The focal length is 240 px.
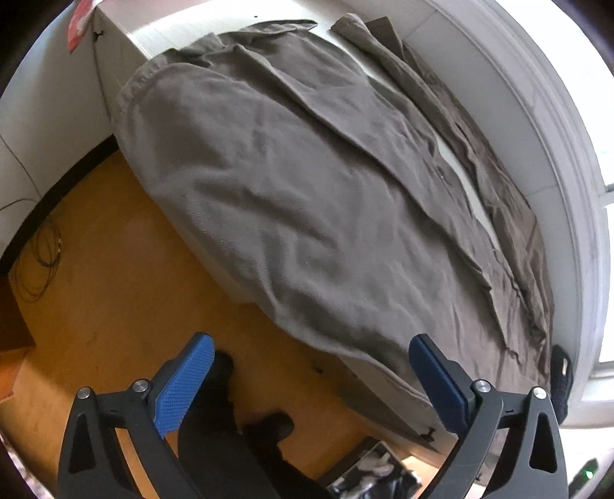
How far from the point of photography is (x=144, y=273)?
0.469 m

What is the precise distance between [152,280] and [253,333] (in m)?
0.284

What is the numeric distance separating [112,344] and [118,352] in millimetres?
25

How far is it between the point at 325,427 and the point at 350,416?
91 mm

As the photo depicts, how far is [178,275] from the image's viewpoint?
1.656 ft

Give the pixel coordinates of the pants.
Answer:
(307,200)

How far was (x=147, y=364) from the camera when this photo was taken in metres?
0.432

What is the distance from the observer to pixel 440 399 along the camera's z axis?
0.067 metres

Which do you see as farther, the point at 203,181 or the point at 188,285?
the point at 188,285

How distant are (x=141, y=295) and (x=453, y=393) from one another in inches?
23.58

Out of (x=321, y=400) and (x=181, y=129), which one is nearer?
(x=181, y=129)

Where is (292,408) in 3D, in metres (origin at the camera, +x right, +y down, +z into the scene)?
(-0.043, 0.404, 0.561)

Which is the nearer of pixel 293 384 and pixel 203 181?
pixel 203 181

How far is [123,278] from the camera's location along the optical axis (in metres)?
0.442

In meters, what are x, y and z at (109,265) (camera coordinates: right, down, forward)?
(-0.488, 0.011, 0.430)

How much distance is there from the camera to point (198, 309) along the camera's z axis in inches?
20.17

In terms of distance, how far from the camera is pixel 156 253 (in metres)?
0.488

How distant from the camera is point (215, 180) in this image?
95 mm
